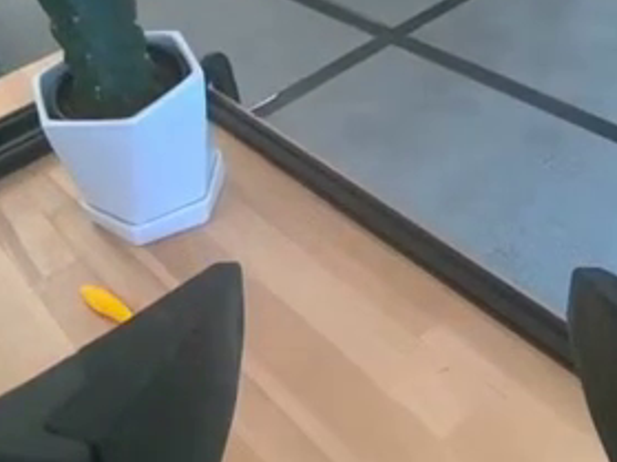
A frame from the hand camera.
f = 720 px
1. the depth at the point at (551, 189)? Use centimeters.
179.4
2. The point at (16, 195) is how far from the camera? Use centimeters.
71.2
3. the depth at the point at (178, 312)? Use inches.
3.5
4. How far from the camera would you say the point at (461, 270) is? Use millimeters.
547
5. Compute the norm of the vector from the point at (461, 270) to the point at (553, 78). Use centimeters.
179.8
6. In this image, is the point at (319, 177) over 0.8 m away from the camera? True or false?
False
